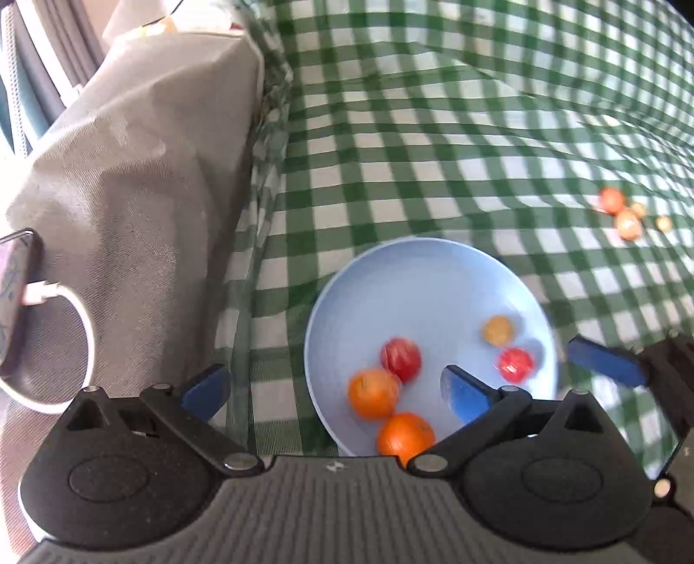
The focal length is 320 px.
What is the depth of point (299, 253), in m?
0.296
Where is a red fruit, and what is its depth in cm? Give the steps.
Location: (401, 359)
Endpoints: (384, 343), (419, 372)
Size in pixels = sqrt((419 - 384)^2 + (372 - 343)^2) = 45 px
True size ≈ 3.3 cm
Depth = focal length * true size / size in pixels = 320 * 3.3 / 45 = 23.5 cm
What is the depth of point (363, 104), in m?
0.410
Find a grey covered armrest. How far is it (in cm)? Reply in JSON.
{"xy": [130, 174], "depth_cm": 17.0}
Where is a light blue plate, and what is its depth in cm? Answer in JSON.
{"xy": [417, 278], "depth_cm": 26.6}
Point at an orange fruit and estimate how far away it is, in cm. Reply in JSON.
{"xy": [406, 436], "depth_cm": 18.4}
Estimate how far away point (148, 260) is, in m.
0.172
